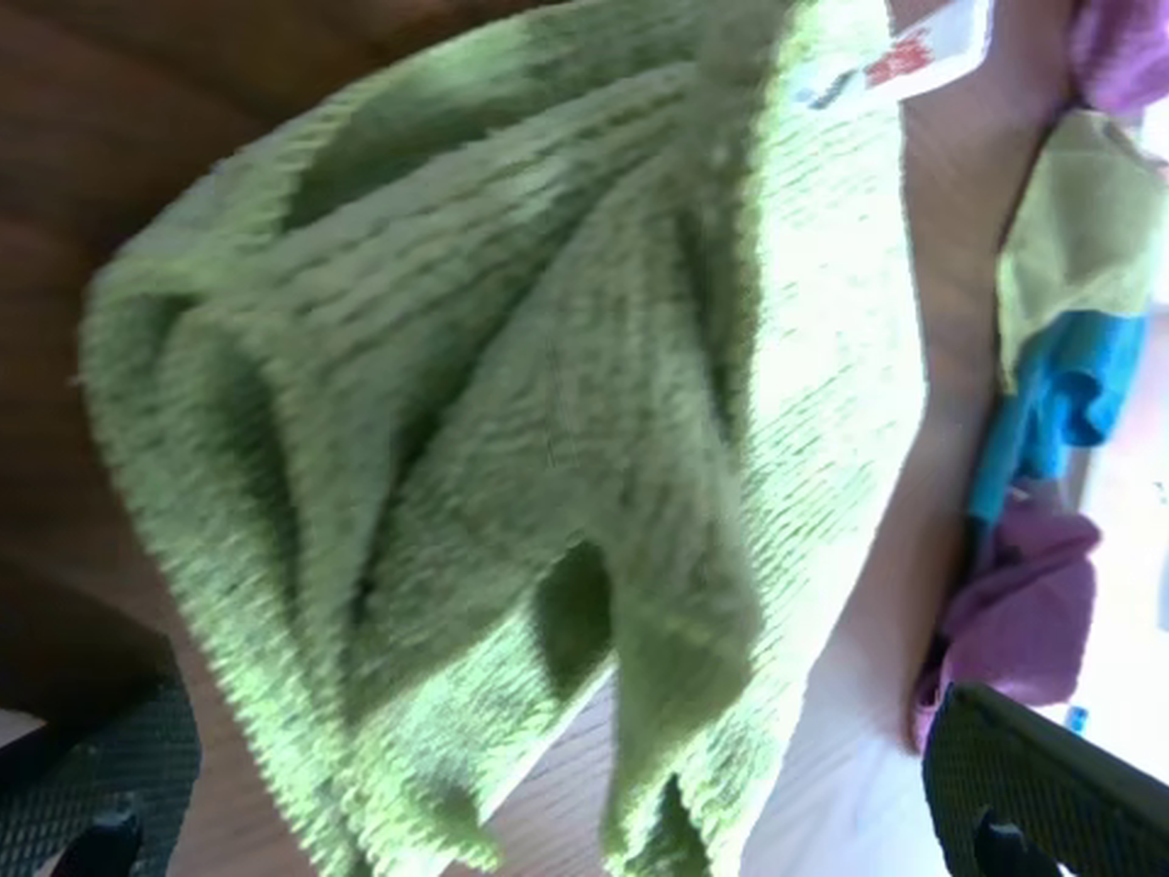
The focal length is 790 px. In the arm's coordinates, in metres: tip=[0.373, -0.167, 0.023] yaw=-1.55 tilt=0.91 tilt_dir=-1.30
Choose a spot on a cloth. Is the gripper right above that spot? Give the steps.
Cloth: pixel (505, 403)
Going straight down, the gripper lands at: (543, 719)
Error right in the image ~ -0.004 m
Error up in the image ~ 0.039 m
Image right, in the arm's axes = (cos(yaw), sin(yaw)) = (cos(-1.55), sin(-1.55)) = (0.021, -1.000)
Image up, in the arm's axes = (-sin(yaw), cos(yaw)) = (1.000, 0.021)
Move = error right * image right + error up * image up = -0.004 * (0.021, -1.000) + 0.039 * (1.000, 0.021) = (0.039, 0.005) m
Goal = tip + move = (0.373, -0.167) + (0.039, 0.005) = (0.412, -0.162) m
Distance to move = sqrt(0.039**2 + 0.005**2) = 0.039 m
Lined up (within 0.02 m)? 0.039 >= 0.02, so no
